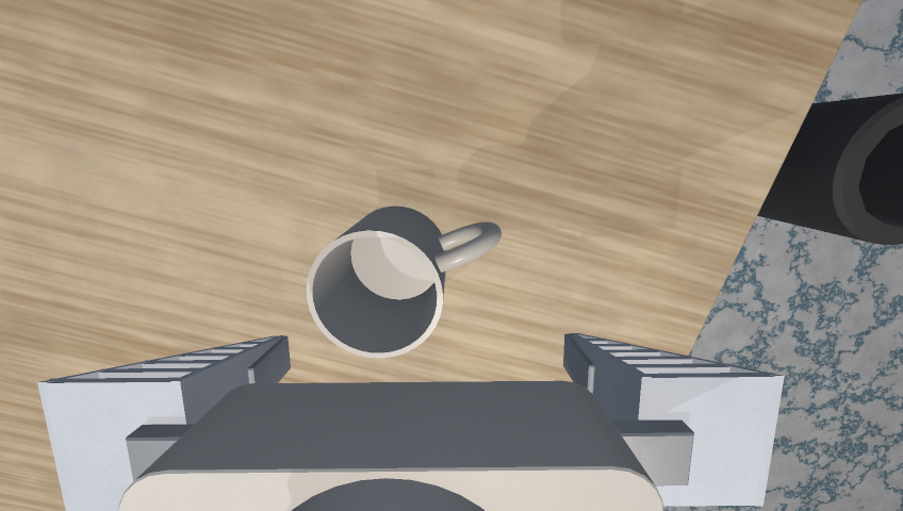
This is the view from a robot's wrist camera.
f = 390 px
Question: In order to align with the mug, should the arm translate left or right?
Answer: left

Question: In order to align with the point at <301, 238>, should the arm translate left or right?
Answer: left

Question: In order to align with the point at <559, 133>, should the arm translate left or right?
Answer: right

Question: In order to align with the point at <178, 280>, should the arm translate left or right?
Answer: left

Question: Tell me the distance from the camera to the point at <301, 238>. In mm, please.
Answer: 263

Question: Is the gripper going to be short of the mug even after moving 150 mm in the direction it points?
Answer: No

